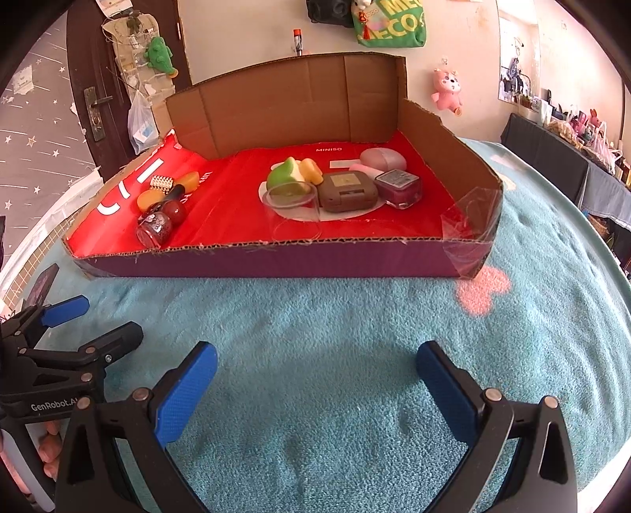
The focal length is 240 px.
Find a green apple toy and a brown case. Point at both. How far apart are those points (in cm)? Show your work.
Green apple toy: pixel (285, 180), depth ≈ 18.2 cm
Brown case: pixel (346, 191), depth ≈ 18.1 cm
Gap across the image ≈ 4.9 cm
Depth gap = 18.2 − 18.1 = 0.1 cm
Distance = √(gap across the image² + depth gap²) = √(4.9² + 0.1²) = 4.9 cm
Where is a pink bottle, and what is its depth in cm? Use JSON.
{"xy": [398, 187], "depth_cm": 17.5}
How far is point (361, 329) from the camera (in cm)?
12.5
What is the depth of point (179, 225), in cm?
20.6
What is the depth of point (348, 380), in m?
0.107
